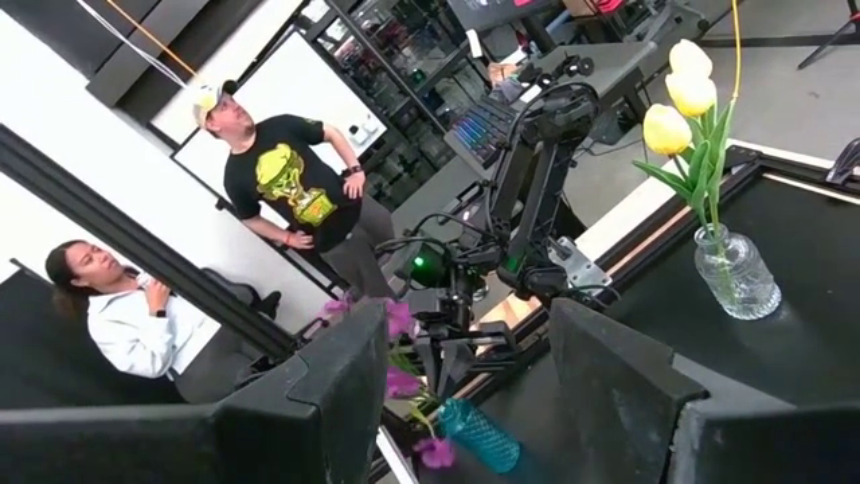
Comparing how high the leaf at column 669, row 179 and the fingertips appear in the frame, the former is higher.
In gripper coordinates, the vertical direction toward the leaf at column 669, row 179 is down.
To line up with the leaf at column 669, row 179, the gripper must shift right.
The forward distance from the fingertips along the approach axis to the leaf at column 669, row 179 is 12.7 inches.
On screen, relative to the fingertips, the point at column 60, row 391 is lower.
